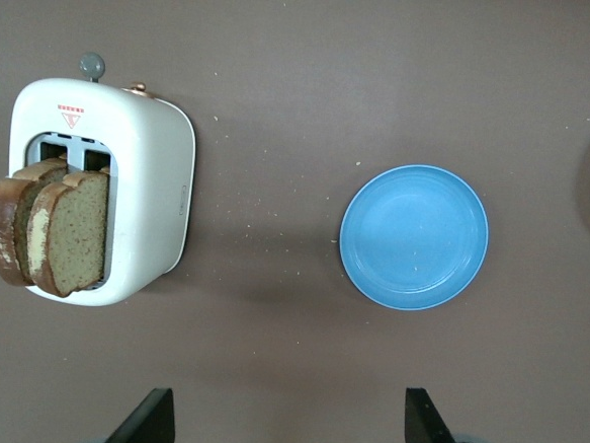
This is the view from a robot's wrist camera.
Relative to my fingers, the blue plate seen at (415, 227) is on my right.
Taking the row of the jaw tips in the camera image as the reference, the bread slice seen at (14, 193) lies above it.
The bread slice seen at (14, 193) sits 31.6 centimeters from the camera.
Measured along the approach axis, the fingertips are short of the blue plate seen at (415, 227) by 38.0 centimeters.
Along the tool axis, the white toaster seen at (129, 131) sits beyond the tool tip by 21.4 centimeters.
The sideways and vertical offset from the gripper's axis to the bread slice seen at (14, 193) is 23.5 centimeters left and 9.3 centimeters up.
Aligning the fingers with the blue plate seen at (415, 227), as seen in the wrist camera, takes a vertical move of 5.7 centimeters up.
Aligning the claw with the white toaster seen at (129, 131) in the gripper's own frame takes 16.5 centimeters left and 15.3 centimeters up.
